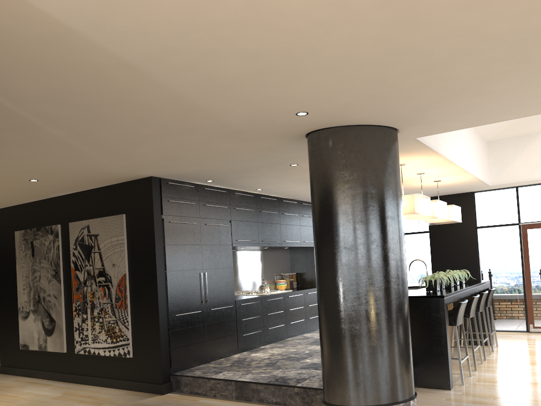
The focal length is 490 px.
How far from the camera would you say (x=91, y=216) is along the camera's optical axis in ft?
22.3

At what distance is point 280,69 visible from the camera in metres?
3.16

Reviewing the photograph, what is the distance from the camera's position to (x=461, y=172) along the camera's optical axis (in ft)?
24.2

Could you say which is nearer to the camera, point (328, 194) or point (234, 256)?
point (328, 194)

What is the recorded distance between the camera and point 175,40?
2.70m

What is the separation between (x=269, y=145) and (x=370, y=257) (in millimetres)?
1558

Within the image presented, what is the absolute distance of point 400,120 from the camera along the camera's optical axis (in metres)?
4.45

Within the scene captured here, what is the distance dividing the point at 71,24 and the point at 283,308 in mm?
6635

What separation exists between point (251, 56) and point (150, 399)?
442 cm

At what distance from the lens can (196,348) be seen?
253 inches

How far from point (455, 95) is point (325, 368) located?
2.55 m

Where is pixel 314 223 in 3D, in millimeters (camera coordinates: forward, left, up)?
(4591, -410, -192)

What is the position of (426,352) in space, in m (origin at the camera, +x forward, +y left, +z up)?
(5.51, -1.80, -1.72)

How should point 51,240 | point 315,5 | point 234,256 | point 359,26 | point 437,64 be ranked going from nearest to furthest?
1. point 315,5
2. point 359,26
3. point 437,64
4. point 51,240
5. point 234,256

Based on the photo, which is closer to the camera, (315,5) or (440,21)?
(315,5)

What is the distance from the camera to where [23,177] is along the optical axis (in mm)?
5846

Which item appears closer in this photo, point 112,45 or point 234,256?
point 112,45

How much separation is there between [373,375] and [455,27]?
2876 millimetres

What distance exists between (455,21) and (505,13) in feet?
0.78

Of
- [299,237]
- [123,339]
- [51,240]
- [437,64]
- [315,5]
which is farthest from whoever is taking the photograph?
[299,237]

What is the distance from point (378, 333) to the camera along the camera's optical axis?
4292 millimetres

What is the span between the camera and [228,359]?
6.77m

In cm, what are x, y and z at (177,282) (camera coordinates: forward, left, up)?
(630, 122, -103)
